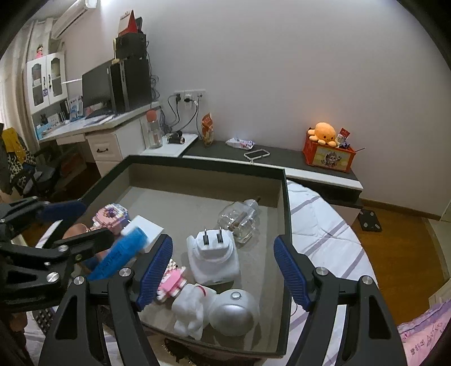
A gripper closing on the plug needs an opening of about 4.6 centimeters.
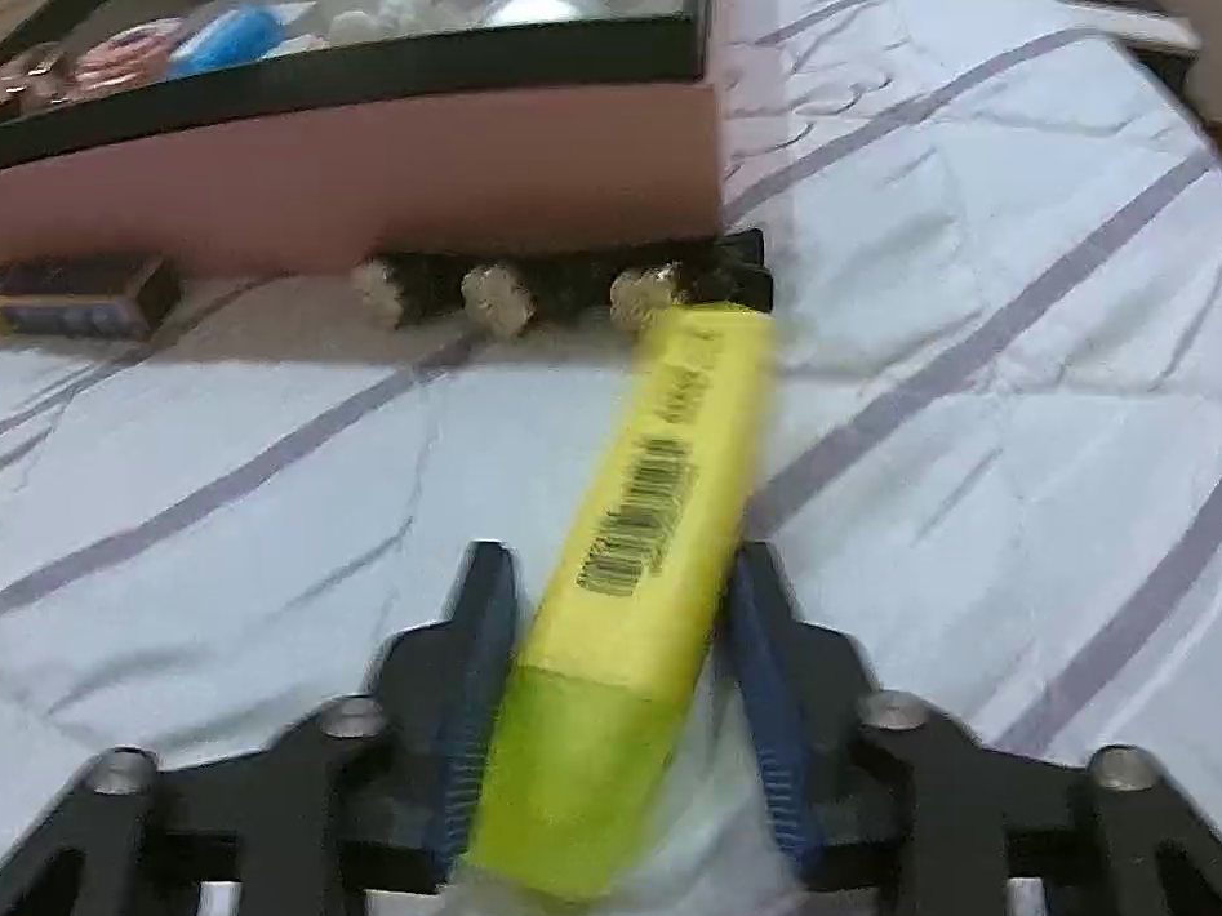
A gripper closing on the highlighter needs an opening of about 2.3 centimeters.
